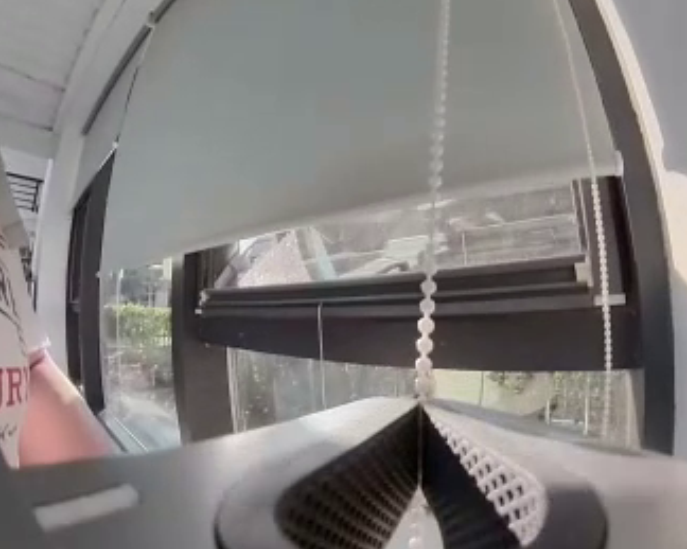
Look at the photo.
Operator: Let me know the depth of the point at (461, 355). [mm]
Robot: 388 mm
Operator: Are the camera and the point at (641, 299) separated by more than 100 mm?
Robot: Yep
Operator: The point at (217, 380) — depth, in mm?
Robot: 812 mm
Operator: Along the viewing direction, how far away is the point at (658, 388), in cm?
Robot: 20.9 cm
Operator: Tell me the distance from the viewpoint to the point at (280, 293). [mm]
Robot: 609 mm
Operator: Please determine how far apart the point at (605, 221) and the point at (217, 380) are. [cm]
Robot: 87.3 cm
